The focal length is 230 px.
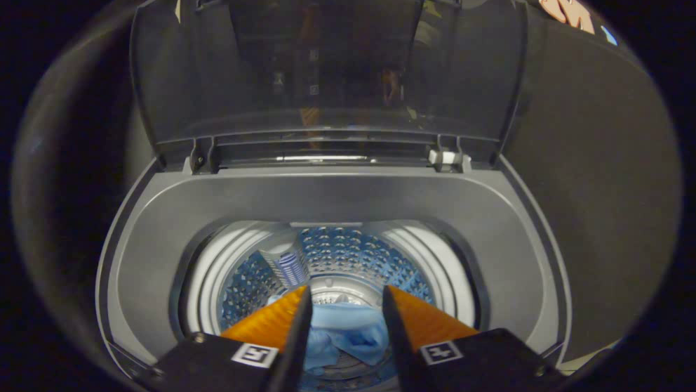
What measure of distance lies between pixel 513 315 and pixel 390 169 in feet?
0.546

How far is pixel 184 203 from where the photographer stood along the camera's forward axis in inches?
6.25

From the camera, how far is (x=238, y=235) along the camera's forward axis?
20.3 centimetres

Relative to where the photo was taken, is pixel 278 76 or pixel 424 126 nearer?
pixel 278 76

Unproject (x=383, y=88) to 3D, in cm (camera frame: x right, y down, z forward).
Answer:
(2.7, -9.6, 16.1)

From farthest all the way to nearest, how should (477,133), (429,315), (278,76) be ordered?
1. (477,133)
2. (278,76)
3. (429,315)

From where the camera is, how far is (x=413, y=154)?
18.5 centimetres

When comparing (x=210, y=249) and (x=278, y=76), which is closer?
(x=278, y=76)

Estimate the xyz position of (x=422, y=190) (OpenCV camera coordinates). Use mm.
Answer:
(58, -5, 172)

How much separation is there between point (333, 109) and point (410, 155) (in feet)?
0.254

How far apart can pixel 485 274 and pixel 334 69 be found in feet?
0.749

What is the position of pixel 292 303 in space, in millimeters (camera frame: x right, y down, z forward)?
(-33, 72, 119)

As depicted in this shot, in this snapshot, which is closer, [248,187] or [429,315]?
[429,315]

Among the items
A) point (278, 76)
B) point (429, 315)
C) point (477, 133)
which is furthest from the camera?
point (477, 133)

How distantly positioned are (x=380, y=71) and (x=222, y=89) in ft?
0.412

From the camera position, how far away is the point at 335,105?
0.172m

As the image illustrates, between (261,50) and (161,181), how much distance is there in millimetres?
145

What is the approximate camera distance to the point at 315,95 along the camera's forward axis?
163 millimetres

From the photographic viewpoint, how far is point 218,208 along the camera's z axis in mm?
179

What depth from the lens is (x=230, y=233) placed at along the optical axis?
0.204 metres

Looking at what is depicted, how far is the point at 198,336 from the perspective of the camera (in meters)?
0.061

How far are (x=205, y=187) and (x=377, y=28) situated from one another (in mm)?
190

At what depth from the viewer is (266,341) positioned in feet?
0.251
